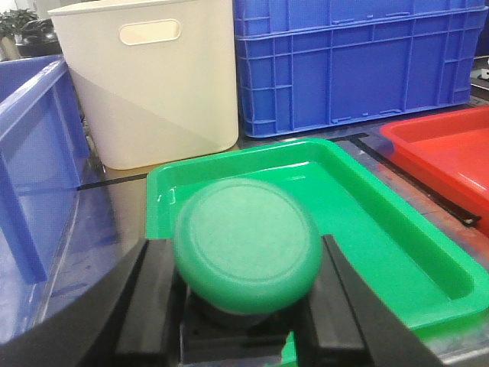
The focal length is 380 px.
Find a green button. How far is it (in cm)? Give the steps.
Location: (247, 241)
Edge pixels: (173, 246), (320, 246)
Apparent span = 320 - 173 = 147 px
Physical span ≈ 3.5 cm
Distance = focal length · physical span / apparent span = 380 · 3.5 / 147 = 9.0 cm
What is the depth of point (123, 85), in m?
0.518
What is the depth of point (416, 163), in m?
0.480
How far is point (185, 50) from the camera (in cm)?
51.6
